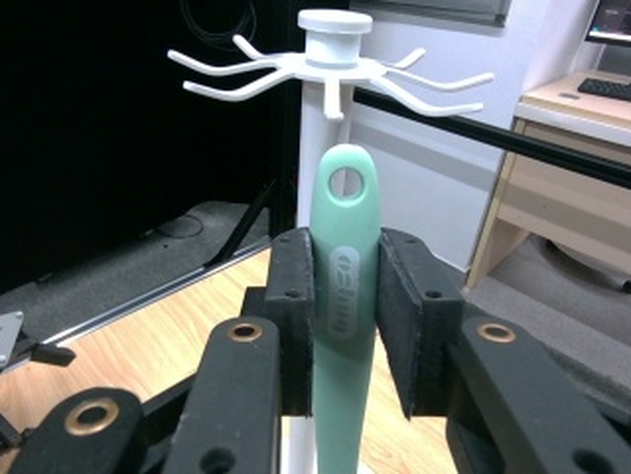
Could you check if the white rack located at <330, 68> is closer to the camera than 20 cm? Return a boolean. true
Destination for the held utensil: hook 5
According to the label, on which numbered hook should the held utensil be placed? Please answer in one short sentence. The held utensil should be placed on hook 5.
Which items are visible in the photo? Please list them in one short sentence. The photo shows a mint-green handle held by a dark gripper, a white stand with hooks, a desk, a black keyboard and part of a screen.
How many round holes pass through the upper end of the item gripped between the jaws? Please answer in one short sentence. There is one round hole.
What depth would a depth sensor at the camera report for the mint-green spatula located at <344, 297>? approx. 11 cm
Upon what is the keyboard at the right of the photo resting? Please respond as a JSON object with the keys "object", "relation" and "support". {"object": "black keyboard", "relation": "on", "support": "desk"}
